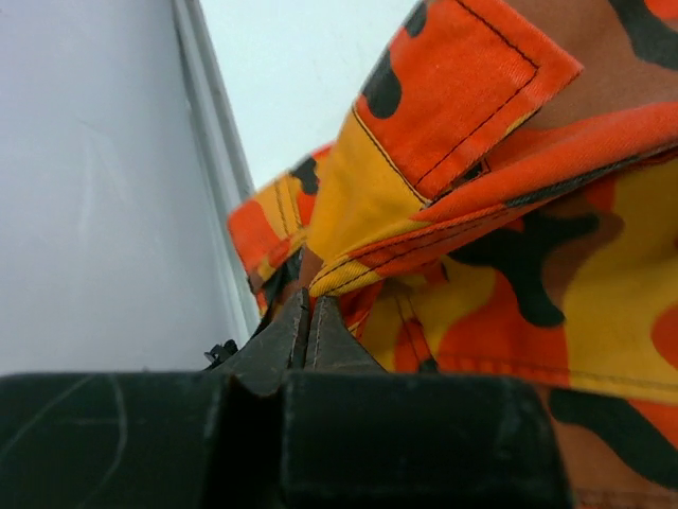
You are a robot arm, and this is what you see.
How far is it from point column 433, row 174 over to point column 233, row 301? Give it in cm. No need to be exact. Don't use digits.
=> twenty centimetres
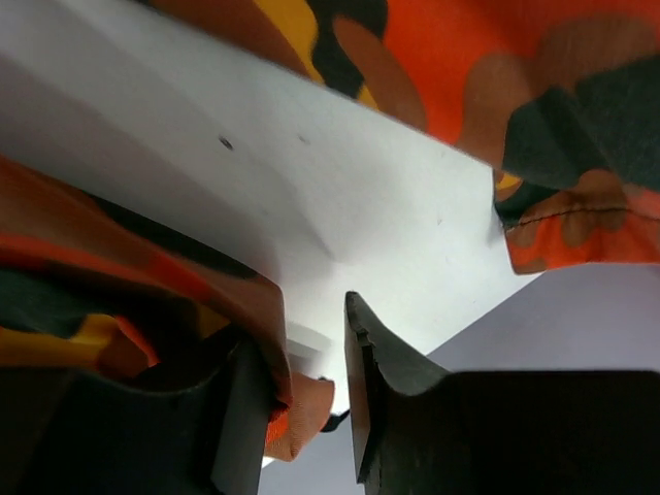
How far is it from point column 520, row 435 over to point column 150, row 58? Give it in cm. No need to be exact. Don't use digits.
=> ten centimetres
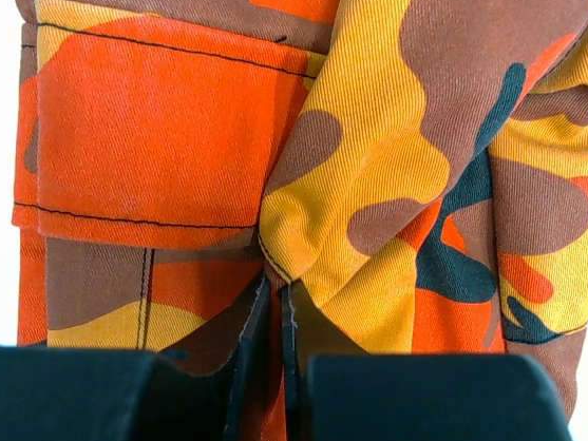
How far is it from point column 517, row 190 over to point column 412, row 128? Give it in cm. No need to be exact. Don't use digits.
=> six centimetres
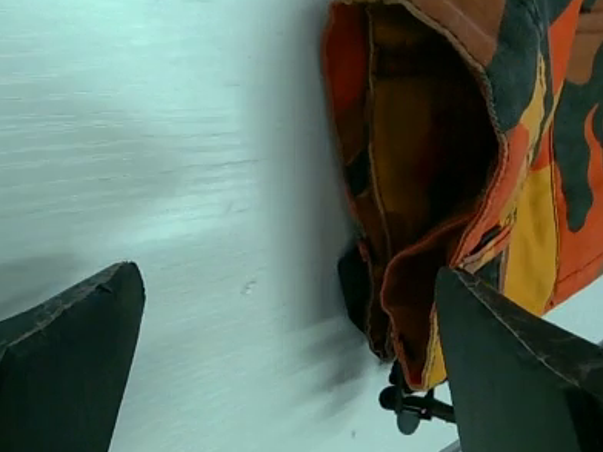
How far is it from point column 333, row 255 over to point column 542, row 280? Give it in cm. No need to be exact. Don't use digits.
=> eleven centimetres
